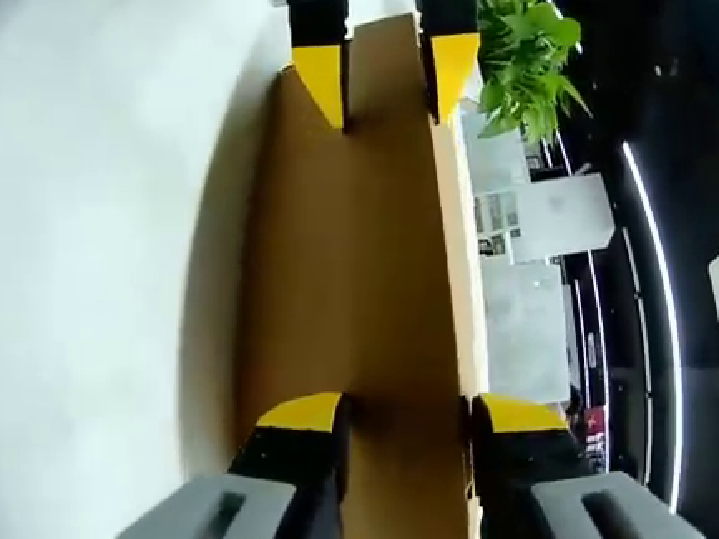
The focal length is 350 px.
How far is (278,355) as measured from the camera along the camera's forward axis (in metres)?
0.143

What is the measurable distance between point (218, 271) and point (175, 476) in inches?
4.13

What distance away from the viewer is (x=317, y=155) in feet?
0.558

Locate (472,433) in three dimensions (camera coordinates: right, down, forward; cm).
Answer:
(3.6, 5.5, 10.2)

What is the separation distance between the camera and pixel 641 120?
8.707 ft

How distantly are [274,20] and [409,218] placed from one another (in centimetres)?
21.7

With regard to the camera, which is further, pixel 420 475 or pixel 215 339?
pixel 215 339

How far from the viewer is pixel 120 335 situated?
0.115 metres

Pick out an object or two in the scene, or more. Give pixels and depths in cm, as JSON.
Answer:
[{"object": "leafy green potted plant", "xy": [525, 55], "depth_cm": 47.7}]

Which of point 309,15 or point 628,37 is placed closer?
point 309,15

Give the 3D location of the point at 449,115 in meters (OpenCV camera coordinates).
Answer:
(0.043, -0.076, 0.156)

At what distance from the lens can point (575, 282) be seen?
522.9 cm

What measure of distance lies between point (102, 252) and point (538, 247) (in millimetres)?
5475

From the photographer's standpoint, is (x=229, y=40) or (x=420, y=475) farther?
(x=229, y=40)

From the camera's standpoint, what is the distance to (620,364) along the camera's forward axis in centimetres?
432.3

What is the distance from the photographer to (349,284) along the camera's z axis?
0.135 meters

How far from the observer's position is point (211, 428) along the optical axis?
14.7 centimetres

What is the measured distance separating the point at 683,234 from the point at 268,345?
3.908 meters
